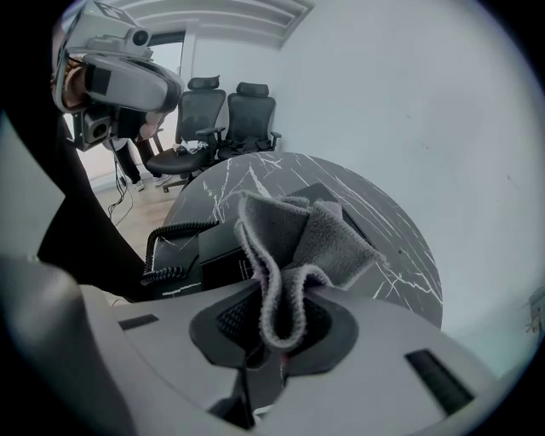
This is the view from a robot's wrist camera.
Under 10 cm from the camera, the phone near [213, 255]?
no

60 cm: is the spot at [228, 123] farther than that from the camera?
yes

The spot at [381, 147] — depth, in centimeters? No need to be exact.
roughly 48 cm

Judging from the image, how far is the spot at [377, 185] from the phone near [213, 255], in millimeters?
roughly 733 mm

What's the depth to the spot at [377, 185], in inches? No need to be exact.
roughly 21 in

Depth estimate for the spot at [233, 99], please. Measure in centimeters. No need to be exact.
roughly 107 cm

